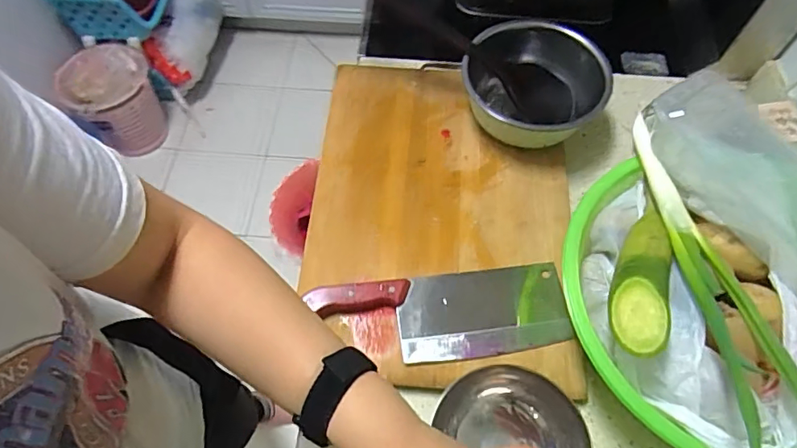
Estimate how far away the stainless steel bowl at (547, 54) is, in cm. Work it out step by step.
Opposite edges: (462, 81), (613, 81)
Real span ≈ 19.7 cm
Span in the image = 613 - 462 = 151 px
Focal length ≈ 510 px
Depth = focal length · real span / span in the image = 510 · 19.7 / 151 = 66.5 cm
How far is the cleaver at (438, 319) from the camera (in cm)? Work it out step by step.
Opposite edges: (311, 309), (560, 283)
Real span ≈ 27.3 cm
Span in the image = √((560 - 311)² + (309 - 283)²) = 250 px
Depth = focal length · real span / span in the image = 510 · 27.3 / 250 = 55.7 cm
